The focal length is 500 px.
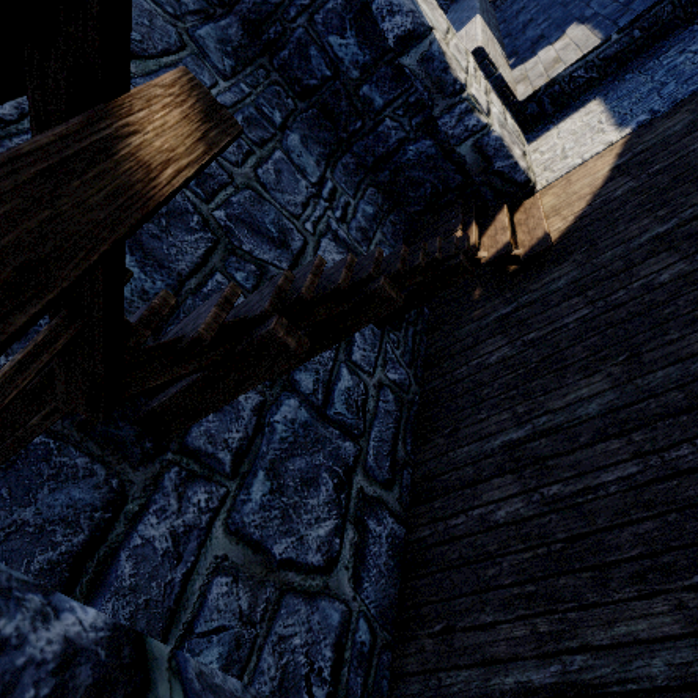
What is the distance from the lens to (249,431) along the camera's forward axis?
10.5 ft

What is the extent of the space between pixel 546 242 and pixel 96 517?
4.27 meters

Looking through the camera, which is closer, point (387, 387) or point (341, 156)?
point (387, 387)

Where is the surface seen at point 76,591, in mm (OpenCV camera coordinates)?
(-1098, 974, 2224)

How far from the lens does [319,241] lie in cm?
473

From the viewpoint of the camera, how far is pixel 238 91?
4.79 m

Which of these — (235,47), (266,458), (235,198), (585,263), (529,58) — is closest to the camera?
(266,458)

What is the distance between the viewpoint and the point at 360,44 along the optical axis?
5.24m

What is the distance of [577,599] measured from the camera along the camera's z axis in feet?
8.74

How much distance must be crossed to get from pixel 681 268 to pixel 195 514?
3628mm

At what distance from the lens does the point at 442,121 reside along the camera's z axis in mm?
5373

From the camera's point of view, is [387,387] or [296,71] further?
[296,71]

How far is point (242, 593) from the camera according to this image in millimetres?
2744

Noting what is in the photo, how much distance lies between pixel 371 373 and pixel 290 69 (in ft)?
11.9

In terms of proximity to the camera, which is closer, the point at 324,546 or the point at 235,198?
the point at 324,546

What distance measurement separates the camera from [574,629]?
2589 millimetres

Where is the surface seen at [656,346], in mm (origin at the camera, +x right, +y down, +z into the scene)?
(2079, -22, 3265)

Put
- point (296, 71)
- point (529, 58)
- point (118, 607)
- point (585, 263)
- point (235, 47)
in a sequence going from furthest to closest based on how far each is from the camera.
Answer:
point (529, 58)
point (296, 71)
point (235, 47)
point (585, 263)
point (118, 607)

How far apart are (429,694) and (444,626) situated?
1.12 ft

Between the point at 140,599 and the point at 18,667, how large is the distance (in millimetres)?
1885

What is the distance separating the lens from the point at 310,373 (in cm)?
384

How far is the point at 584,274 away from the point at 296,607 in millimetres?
3410

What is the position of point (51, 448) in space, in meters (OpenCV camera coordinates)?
(-1.30, 0.43, 2.36)
